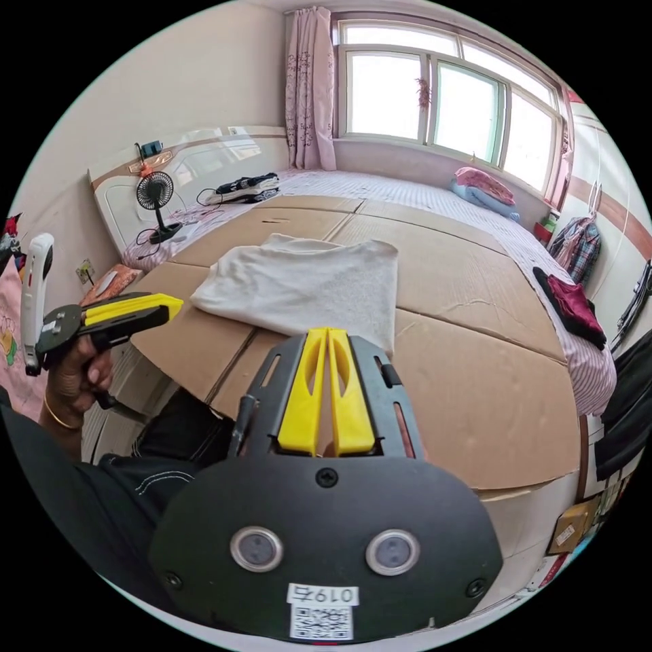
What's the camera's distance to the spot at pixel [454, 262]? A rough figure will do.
Depth: 67 cm.

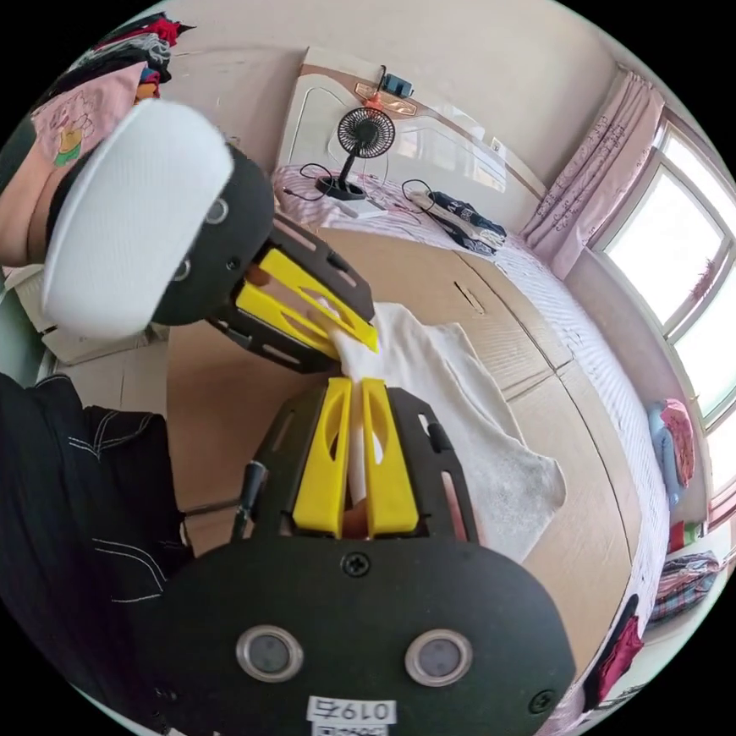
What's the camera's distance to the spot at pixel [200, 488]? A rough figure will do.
Depth: 24 cm.

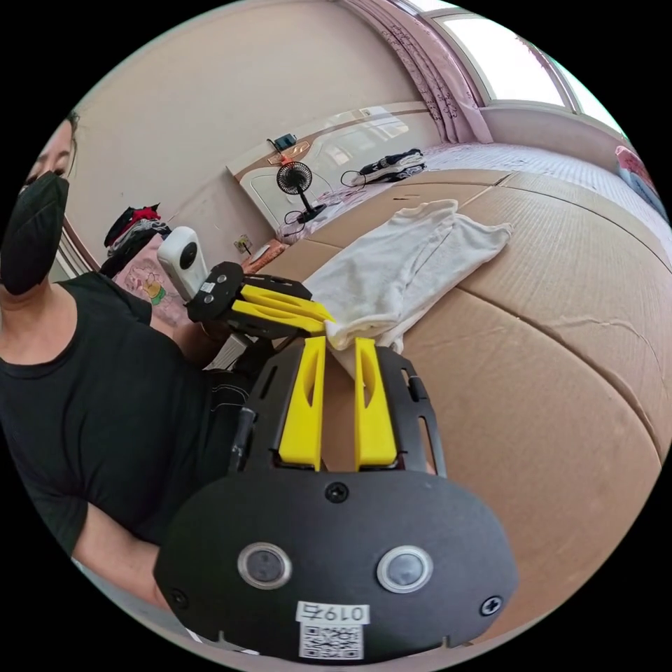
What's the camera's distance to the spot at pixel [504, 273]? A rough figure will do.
Depth: 30 cm.

